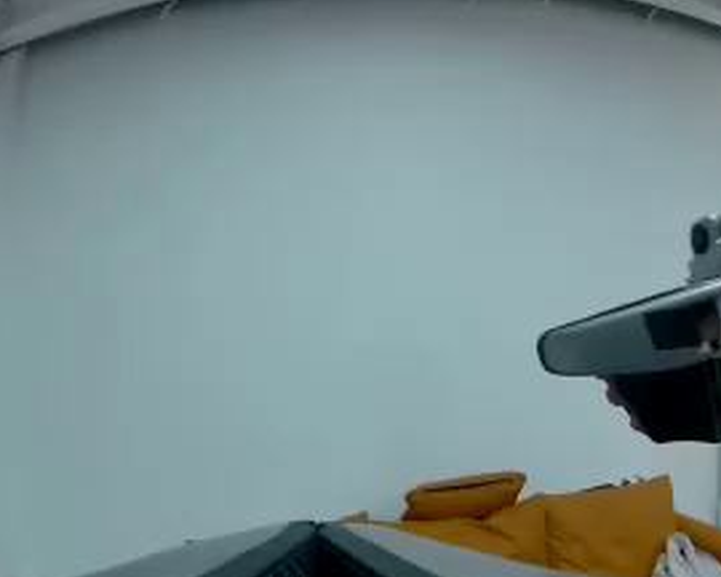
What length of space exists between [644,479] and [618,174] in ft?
4.090

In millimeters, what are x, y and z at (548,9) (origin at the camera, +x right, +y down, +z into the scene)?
(911, -1351, 1689)

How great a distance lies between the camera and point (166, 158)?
142.8 centimetres

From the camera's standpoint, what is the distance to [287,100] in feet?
4.931

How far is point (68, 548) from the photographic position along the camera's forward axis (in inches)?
44.56

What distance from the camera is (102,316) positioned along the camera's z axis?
1.307 m

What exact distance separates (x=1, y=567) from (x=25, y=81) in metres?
2.190

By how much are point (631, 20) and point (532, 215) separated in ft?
4.557

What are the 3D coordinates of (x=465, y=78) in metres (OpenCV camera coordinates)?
(0.438, -0.867, 1.577)

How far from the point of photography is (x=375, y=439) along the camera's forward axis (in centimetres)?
130.3

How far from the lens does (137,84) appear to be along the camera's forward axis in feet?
4.857

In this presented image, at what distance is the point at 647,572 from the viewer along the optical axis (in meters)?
0.993

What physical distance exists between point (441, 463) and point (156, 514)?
1040 millimetres

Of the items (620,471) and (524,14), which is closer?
(620,471)

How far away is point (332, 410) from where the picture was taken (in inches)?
51.60

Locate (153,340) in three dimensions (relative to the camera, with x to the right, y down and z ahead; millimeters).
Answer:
(-730, 175, 1307)

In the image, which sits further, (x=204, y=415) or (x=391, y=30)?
(x=391, y=30)

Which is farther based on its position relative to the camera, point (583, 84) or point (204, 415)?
point (583, 84)

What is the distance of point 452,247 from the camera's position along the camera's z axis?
1444mm

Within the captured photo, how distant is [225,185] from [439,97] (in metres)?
0.901

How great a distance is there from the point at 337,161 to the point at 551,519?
1414 millimetres
